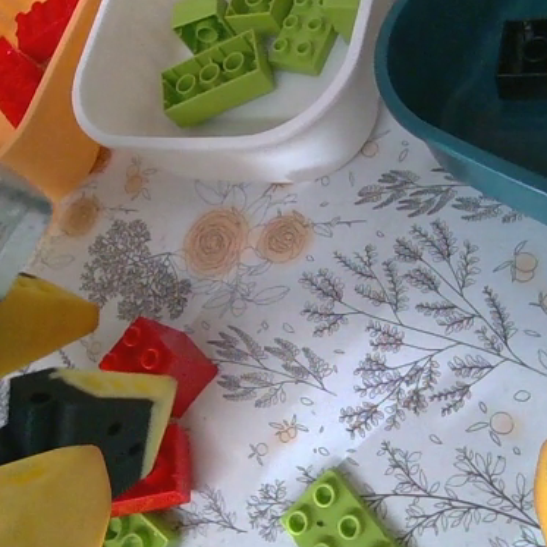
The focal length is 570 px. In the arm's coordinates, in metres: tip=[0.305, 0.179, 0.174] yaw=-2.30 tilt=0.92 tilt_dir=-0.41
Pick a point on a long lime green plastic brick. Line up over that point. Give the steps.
Long lime green plastic brick: pixel (358, 543)
Going straight down, the gripper lands at: (471, 490)
Offset right in the image ≈ -0.045 m
Offset up in the image ≈ -0.019 m
Image right, in the arm's axes = (cos(yaw), sin(yaw)) = (cos(-2.30), sin(-2.30)) = (-0.666, -0.746)
Image up, in the arm's axes = (-sin(yaw), cos(yaw)) = (0.746, -0.666)
Move = offset right * image right + offset up * image up = -0.045 * (-0.666, -0.746) + (-0.019) * (0.746, -0.666) = (0.016, 0.046) m
New position = tip + move = (0.305, 0.179) + (0.016, 0.046) = (0.321, 0.225) m
Length of the move = sqrt(0.016^2 + 0.046^2) = 0.049 m
Lined up to begin with (within 0.02 m)? 0.049 >= 0.02, so no
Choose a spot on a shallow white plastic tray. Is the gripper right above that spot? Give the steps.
Shallow white plastic tray: pixel (137, 71)
Going straight down, the gripper lands at: (471, 490)
Offset right in the image ≈ -0.157 m
Offset up in the image ≈ 0.233 m
Image right, in the arm's axes = (cos(yaw), sin(yaw)) = (cos(-2.30), sin(-2.30)) = (-0.666, -0.746)
Image up, in the arm's axes = (-sin(yaw), cos(yaw)) = (0.746, -0.666)
Move = offset right * image right + offset up * image up = -0.157 * (-0.666, -0.746) + 0.233 * (0.746, -0.666) = (0.278, -0.038) m
New position = tip + move = (0.305, 0.179) + (0.278, -0.038) = (0.583, 0.141) m
Length of the move = sqrt(0.278^2 + (-0.038)^2) = 0.281 m
Lined up (within 0.02 m)? 0.281 >= 0.02, so no
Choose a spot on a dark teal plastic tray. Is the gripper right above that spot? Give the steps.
Dark teal plastic tray: pixel (502, 173)
Going straight down, the gripper lands at: (471, 490)
Offset right in the image ≈ 0.033 m
Offset up in the image ≈ 0.099 m
Image right, in the arm's axes = (cos(yaw), sin(yaw)) = (cos(-2.30), sin(-2.30)) = (-0.666, -0.746)
Image up, in the arm's axes = (-sin(yaw), cos(yaw)) = (0.746, -0.666)
Move = offset right * image right + offset up * image up = 0.033 * (-0.666, -0.746) + 0.099 * (0.746, -0.666) = (0.052, -0.091) m
New position = tip + move = (0.305, 0.179) + (0.052, -0.091) = (0.357, 0.088) m
Length of the move = sqrt(0.052^2 + (-0.091)^2) = 0.105 m
Lined up (within 0.02 m)? 0.105 >= 0.02, so no
